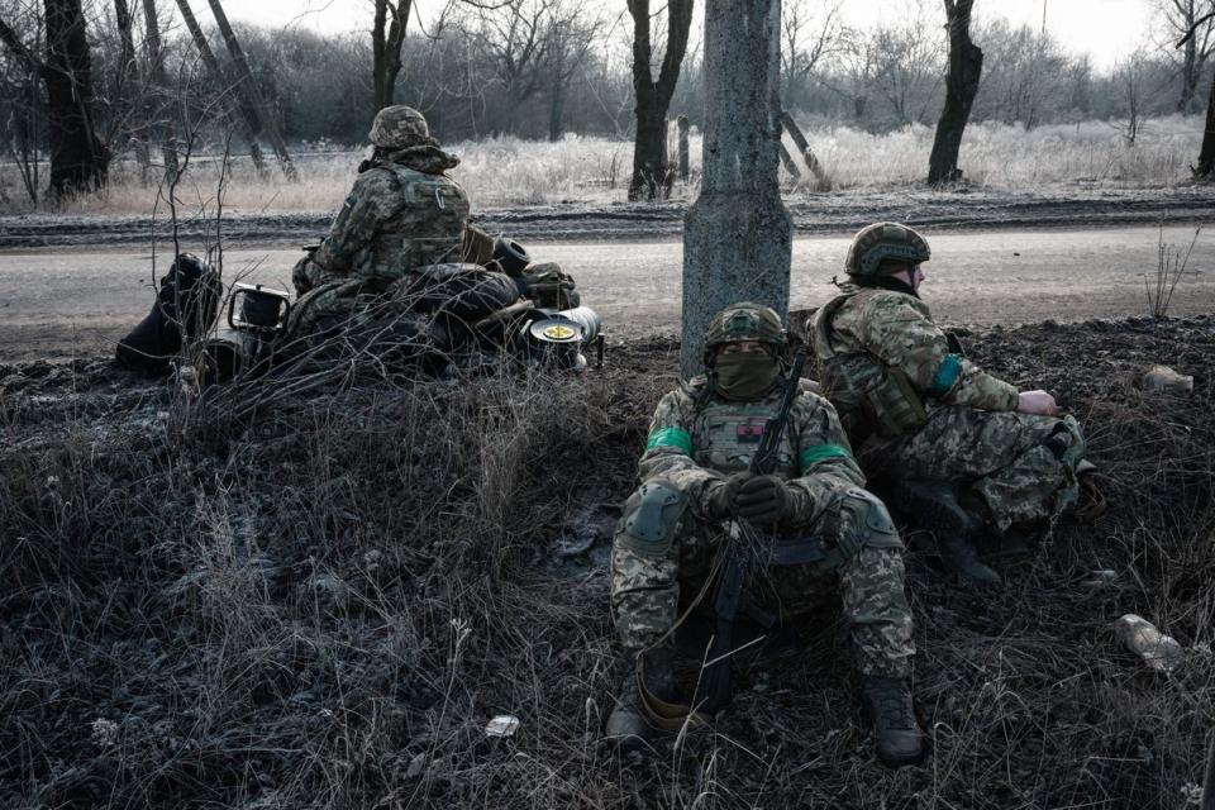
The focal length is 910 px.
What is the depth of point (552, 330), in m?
4.727
